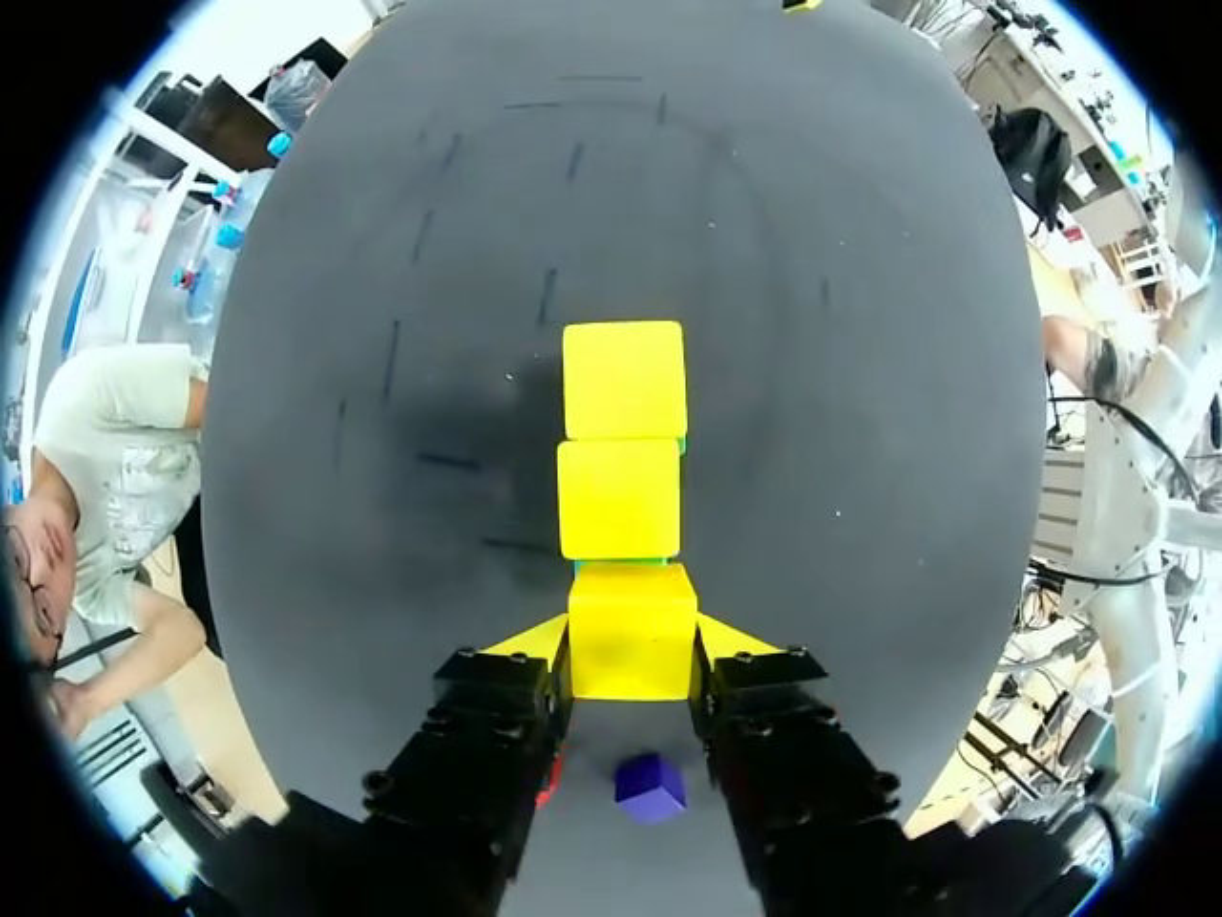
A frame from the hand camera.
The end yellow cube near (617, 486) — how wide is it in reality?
Approximately 2.9 cm.
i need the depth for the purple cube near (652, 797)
Approximately 16.6 cm.
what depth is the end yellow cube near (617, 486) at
Approximately 9.9 cm.
